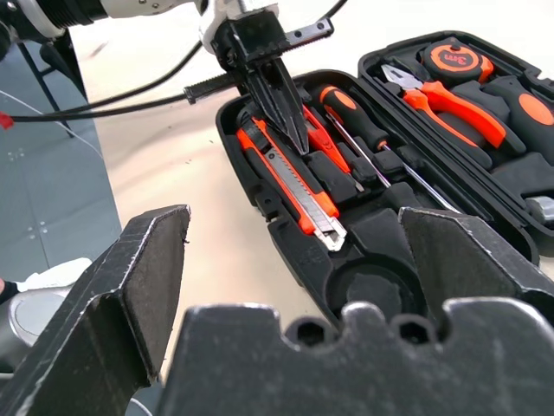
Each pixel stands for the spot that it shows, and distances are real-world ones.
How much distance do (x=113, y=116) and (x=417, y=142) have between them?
0.295 metres

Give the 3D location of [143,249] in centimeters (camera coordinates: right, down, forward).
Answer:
(-2.6, 0.8, 6.8)

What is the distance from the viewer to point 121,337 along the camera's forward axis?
0.205 ft

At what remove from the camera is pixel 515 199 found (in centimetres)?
23.3

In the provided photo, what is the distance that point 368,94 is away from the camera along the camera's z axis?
30.7 cm

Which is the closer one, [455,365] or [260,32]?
[455,365]

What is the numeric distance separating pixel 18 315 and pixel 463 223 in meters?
0.401

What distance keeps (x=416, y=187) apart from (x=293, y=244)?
10.6 centimetres

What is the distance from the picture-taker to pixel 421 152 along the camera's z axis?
268 millimetres

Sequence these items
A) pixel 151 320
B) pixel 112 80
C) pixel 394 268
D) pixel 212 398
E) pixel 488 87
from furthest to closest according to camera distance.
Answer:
1. pixel 112 80
2. pixel 488 87
3. pixel 394 268
4. pixel 151 320
5. pixel 212 398

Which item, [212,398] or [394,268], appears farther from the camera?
[394,268]

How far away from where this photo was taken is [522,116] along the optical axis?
27.9 cm

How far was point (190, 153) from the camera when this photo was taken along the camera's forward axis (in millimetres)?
314

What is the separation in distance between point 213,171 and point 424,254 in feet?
0.765

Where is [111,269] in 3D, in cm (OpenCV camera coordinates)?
(-3.0, 1.1, 6.3)

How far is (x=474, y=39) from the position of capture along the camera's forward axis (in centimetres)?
34.7

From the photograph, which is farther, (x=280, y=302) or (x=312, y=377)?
(x=280, y=302)

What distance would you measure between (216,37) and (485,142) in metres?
0.228

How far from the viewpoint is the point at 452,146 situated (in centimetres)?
26.3

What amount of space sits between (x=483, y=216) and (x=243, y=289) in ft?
0.555

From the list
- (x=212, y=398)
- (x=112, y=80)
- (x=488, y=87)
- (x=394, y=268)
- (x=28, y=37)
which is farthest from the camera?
(x=112, y=80)

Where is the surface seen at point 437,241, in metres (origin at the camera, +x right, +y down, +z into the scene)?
(0.040, 0.008, 0.084)

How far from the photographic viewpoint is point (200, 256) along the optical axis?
0.252 meters
